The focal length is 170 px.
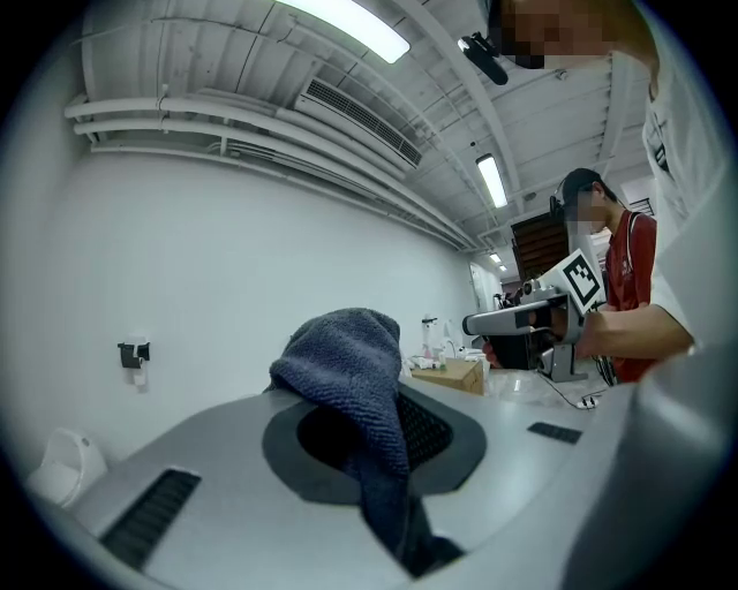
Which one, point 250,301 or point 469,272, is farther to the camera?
point 469,272

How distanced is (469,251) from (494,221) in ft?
4.428

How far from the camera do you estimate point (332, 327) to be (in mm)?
88

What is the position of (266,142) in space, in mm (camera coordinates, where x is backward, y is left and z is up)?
(-952, 767, 1127)

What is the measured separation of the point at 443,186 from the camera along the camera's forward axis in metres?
2.229

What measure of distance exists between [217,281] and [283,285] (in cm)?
46.0

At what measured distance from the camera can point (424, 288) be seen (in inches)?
102.59

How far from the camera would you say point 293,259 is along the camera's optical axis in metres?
1.327

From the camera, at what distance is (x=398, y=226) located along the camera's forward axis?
8.175ft

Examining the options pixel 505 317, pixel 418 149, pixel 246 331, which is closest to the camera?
pixel 505 317

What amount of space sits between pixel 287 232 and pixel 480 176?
8.680 feet

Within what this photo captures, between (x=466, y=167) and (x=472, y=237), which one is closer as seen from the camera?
(x=466, y=167)

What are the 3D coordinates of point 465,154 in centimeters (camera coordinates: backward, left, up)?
(-165.2, -118.2, 168.9)

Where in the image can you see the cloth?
[345,379]

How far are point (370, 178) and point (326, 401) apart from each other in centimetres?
201.1

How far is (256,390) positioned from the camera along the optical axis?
93.7 cm

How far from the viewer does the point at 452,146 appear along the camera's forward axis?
1.559 m

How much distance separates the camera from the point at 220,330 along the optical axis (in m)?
0.886
